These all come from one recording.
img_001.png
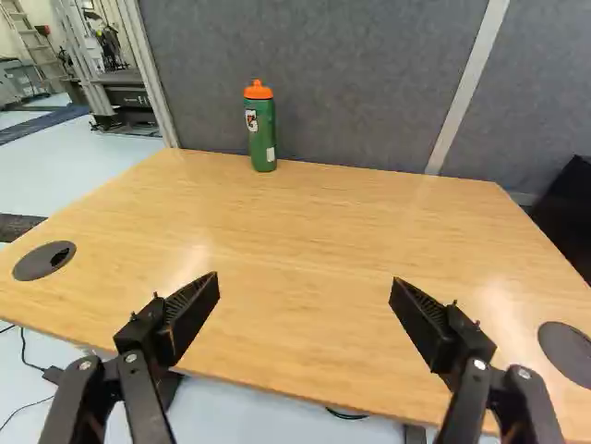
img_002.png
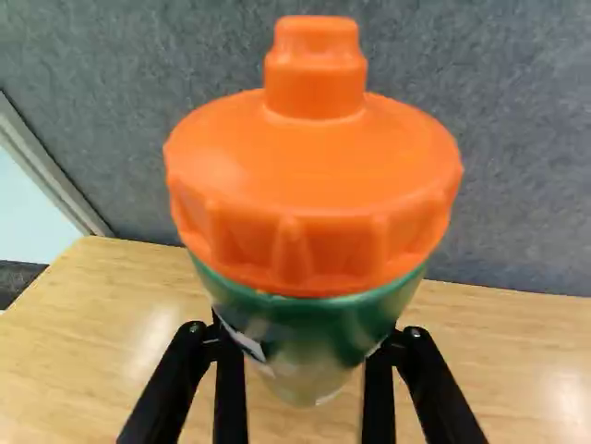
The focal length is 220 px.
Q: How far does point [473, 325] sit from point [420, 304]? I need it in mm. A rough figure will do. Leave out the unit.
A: 62
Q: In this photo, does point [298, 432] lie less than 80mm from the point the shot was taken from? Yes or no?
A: No
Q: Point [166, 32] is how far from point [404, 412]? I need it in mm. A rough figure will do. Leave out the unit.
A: 390
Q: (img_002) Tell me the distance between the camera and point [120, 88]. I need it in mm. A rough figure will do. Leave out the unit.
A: 206
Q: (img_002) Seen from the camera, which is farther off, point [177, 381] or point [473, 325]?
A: point [473, 325]
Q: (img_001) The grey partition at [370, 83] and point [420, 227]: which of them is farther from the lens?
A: grey partition at [370, 83]
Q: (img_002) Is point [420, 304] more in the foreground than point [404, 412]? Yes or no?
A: No
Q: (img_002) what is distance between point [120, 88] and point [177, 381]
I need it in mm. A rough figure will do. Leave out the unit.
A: 261
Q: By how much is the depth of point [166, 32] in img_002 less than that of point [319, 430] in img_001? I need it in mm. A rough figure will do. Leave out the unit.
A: 538
